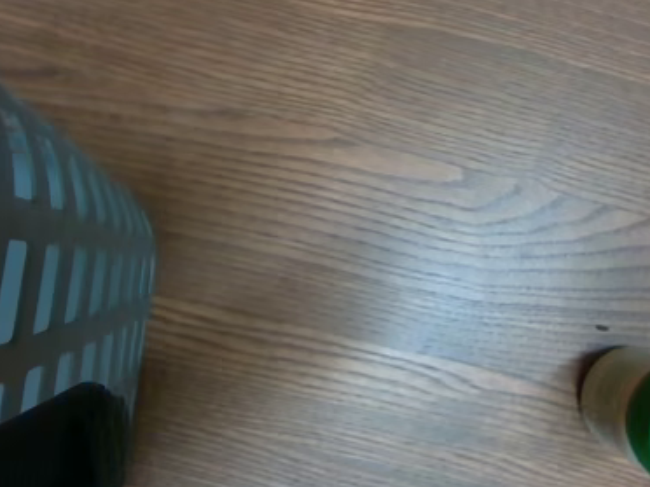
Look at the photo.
### can u tell if the grey slotted basket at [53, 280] is left or right of gripper
left

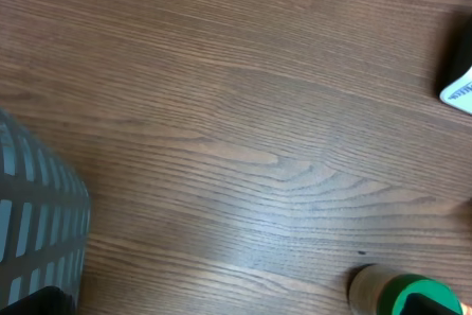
### can u tell if the grey slotted basket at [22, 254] is left or right of gripper
left

